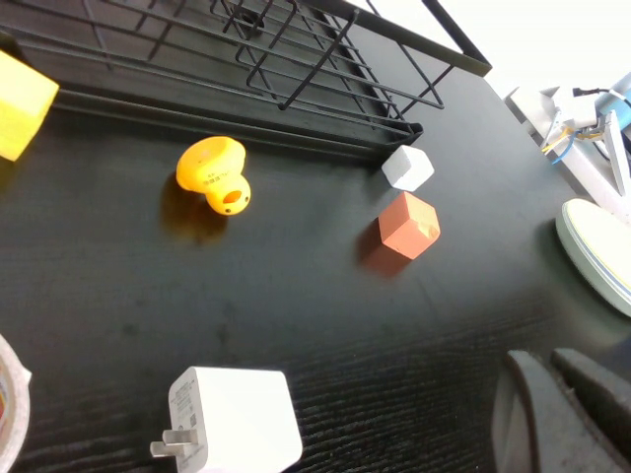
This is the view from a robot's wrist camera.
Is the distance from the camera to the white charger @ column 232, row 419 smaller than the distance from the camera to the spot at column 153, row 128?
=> yes
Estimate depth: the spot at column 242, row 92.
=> I'd estimate 0.472 m.
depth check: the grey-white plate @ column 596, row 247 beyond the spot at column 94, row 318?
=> yes
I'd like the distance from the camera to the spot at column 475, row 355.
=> That's 0.484 m.
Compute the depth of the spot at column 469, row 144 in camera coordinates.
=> 0.815 m.
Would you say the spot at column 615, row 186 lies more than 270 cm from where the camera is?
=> no
